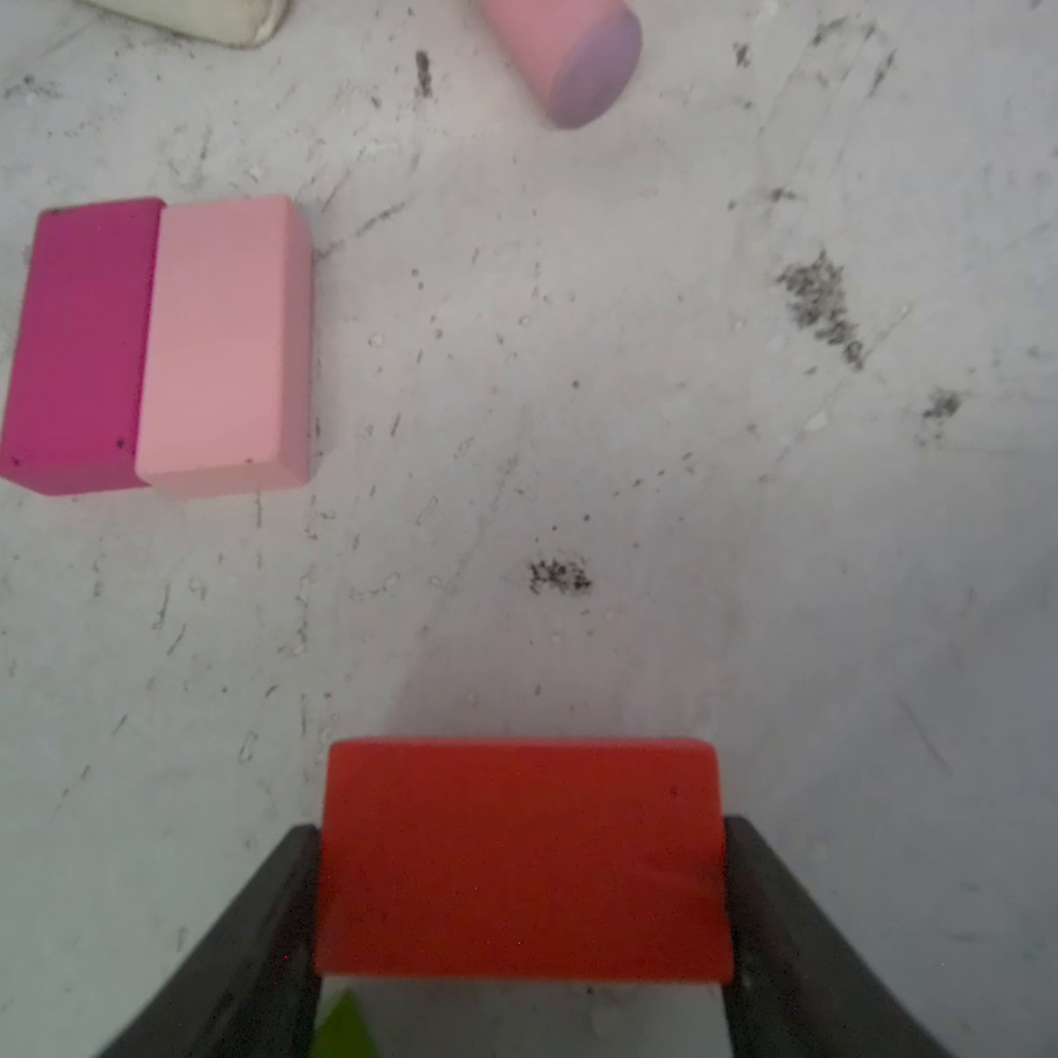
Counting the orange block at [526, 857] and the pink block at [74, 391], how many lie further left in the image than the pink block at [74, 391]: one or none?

none

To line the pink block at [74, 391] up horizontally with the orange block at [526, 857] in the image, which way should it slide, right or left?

right

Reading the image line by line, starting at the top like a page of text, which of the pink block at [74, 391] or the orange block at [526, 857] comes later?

the orange block

